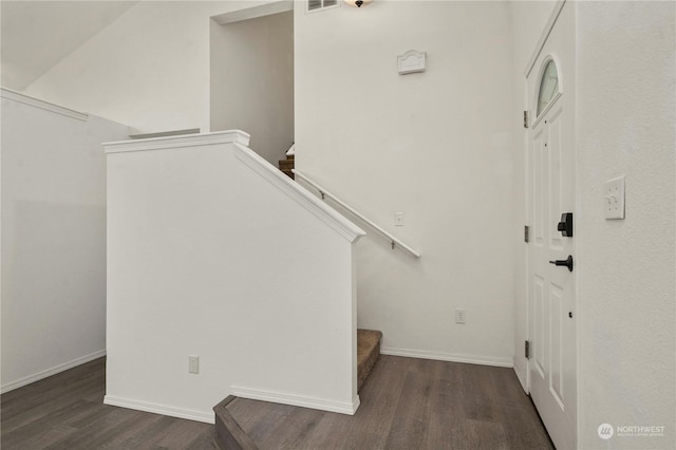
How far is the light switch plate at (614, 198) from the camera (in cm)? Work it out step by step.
Endpoints: (614, 178), (614, 220)
Physical size ≈ 12.1 cm
Apparent size = 220 − 178 = 42 px
Focal length ≈ 350 px
Distance from the camera = focal length × physical size / apparent size = 350 × 12.1 / 42 = 100.8 cm
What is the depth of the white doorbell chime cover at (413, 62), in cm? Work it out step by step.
Endpoints: (397, 62), (426, 62)
Physical size ≈ 24.9 cm
Apparent size = 426 − 397 = 29 px
Distance from the camera = focal length × physical size / apparent size = 350 × 24.9 / 29 = 300.5 cm
